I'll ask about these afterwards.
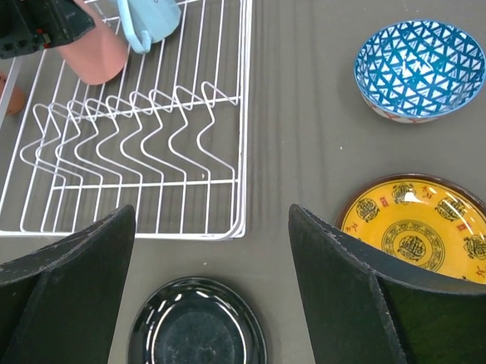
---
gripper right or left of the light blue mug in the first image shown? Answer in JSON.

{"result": "right"}

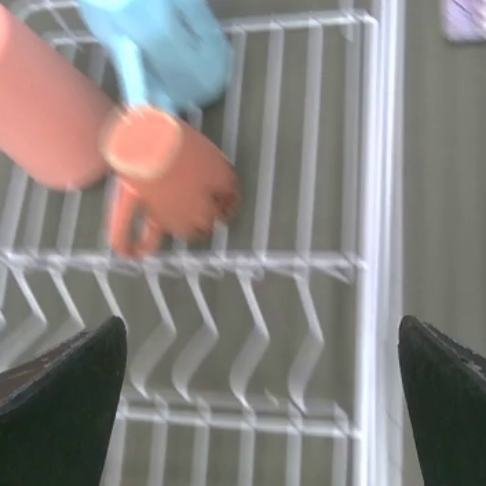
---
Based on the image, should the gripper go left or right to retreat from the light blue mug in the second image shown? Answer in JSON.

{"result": "right"}

